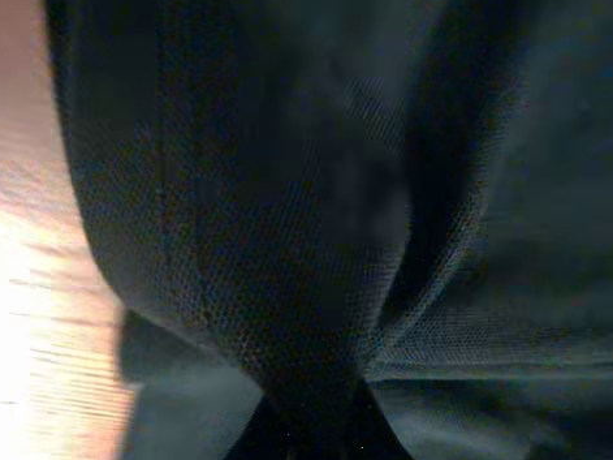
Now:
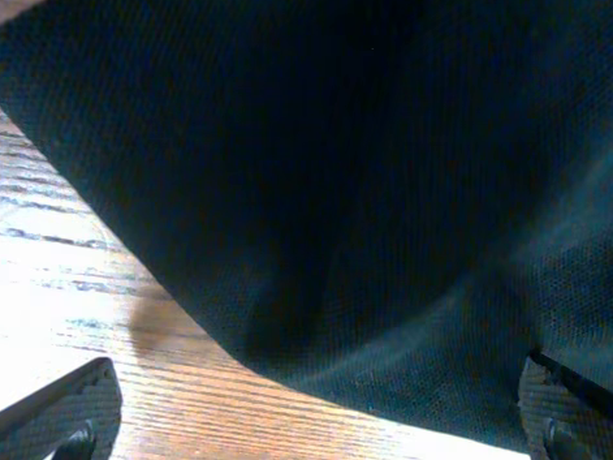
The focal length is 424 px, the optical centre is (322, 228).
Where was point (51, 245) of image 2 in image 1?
out of view
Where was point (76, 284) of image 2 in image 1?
out of view
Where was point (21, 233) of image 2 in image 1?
out of view
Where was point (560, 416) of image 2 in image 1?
on the gripper
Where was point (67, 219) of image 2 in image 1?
out of view
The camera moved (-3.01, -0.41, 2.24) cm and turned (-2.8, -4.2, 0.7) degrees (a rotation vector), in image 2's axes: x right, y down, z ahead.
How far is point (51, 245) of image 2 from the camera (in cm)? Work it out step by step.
Same point in image 1: out of view, so can't triangulate
Estimated depth ≈ 9.0 cm
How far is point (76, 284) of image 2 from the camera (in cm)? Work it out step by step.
Same point in image 1: out of view, so can't triangulate
Estimated depth ≈ 9.4 cm
